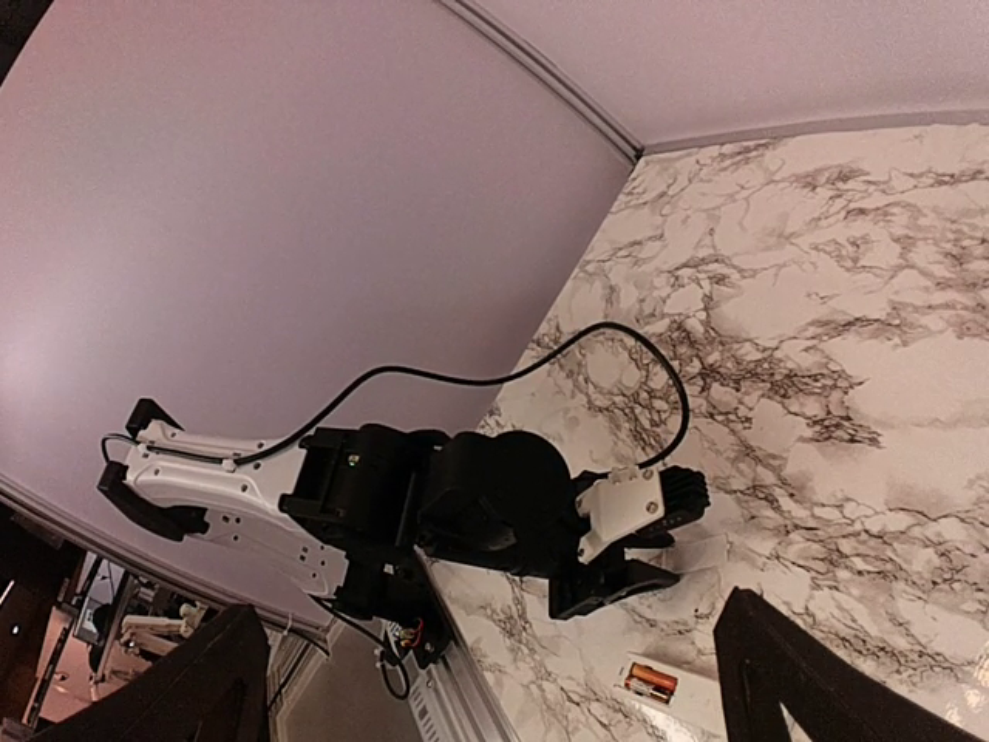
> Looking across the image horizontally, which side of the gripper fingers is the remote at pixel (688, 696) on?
right
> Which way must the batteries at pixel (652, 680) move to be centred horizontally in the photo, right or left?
left
